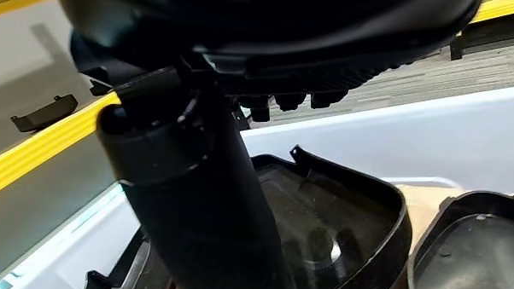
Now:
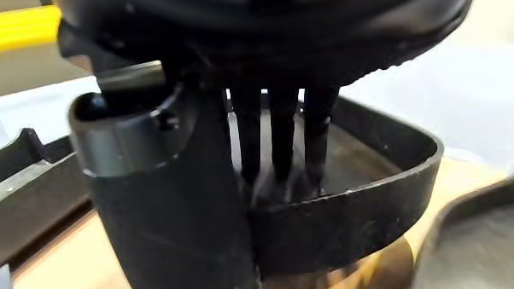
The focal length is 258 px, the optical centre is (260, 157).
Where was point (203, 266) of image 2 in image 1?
on the gripper
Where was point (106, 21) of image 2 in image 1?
on the gripper
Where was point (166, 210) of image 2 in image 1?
on the gripper
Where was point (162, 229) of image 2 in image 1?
on the gripper
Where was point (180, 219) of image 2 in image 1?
on the gripper
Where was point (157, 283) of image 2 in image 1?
on the gripper
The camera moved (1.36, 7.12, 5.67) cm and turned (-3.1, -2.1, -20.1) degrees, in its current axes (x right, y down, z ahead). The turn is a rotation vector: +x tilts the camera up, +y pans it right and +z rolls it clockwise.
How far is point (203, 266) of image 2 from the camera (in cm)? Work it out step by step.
In image 1: it moves with the camera, so can't triangulate
Estimated depth ≈ 7.0 cm
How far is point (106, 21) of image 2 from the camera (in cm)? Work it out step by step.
In image 1: it moves with the camera, so can't triangulate
Estimated depth ≈ 5.0 cm
